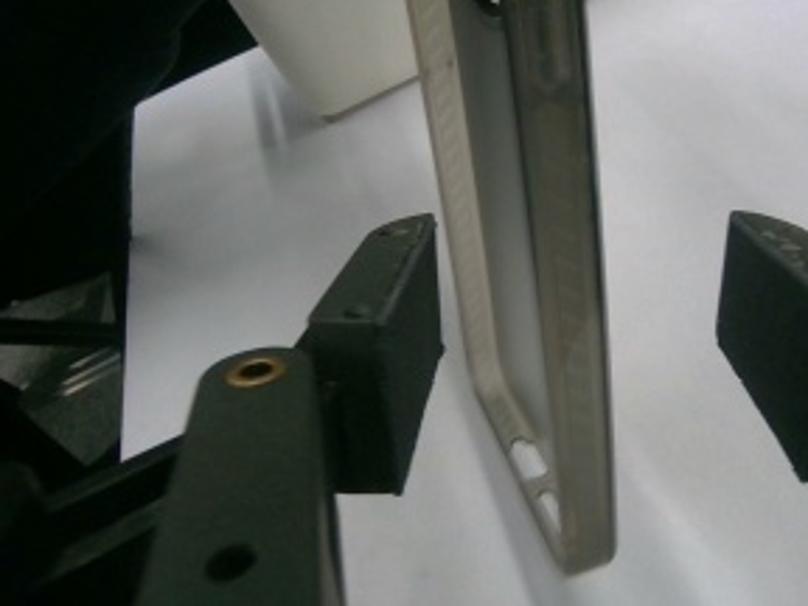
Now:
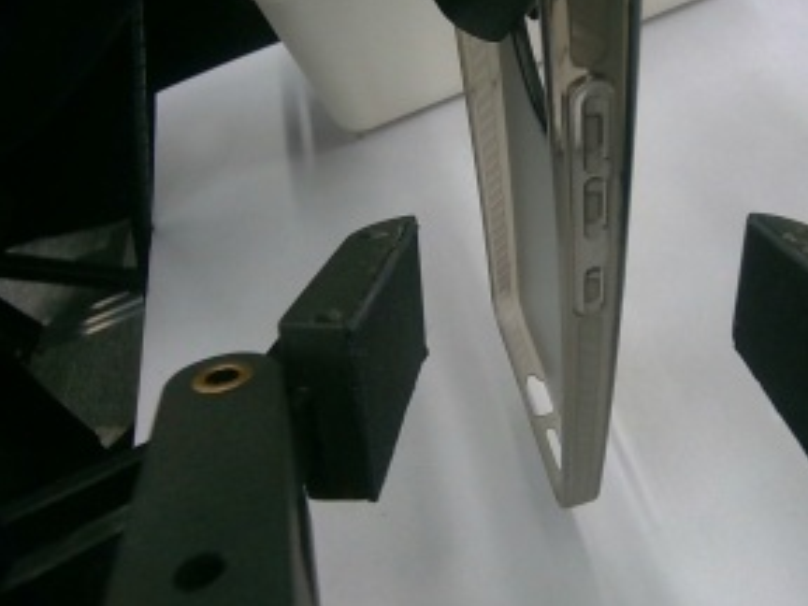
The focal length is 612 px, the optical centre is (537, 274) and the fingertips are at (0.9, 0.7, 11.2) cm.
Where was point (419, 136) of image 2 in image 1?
[388, 115]
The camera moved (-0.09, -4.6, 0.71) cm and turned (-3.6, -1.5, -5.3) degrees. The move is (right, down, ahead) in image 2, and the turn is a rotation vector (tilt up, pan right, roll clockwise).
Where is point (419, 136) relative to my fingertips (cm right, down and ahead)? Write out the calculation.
Match in image 1: (388, 115)
Lens distortion: small
Corrected for the turn = (388, 115) rotated by (3.6, 1.5, 5.3) degrees = (419, 62)
Disparity in y = 62 - 136 = -74 px
Pixels from centre = 62 - 274 = -212 px
Depth = (focal length · move down - pixels from centre · move ahead) / disparity = (612 · (-4.6) - (-212) · 0.71) / (-74) = (-2815.2 - (-150.52)) / (-74) = -2664.68 / (-74) = 36.0 cm
Right of the camera = (x - centre x) · depth / focal length = (419 - 537) · 36.0 / 612 = -6.9 cm
Down from the camera = (y - centre y) · depth / focal length = (136 - 274) · 36.0 / 612 = -8.1 cm
Offset = (right, down, depth) - fingertips = (-6.9, -8.1, 36.0) - (0.9, 0.7, 11.2) = (-7.8, -8.8, 24.8) cm
Between the fingers? no
